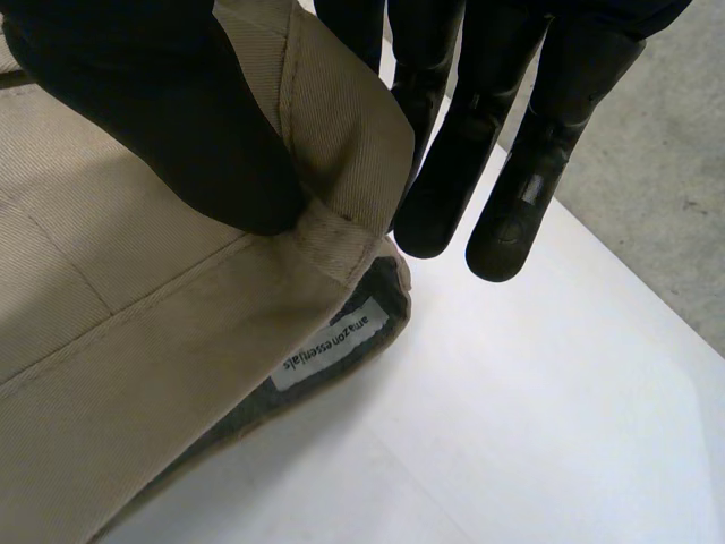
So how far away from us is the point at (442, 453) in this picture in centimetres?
21.6cm
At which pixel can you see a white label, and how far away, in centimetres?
(331, 346), 21.6cm
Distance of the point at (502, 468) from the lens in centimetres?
23.2cm
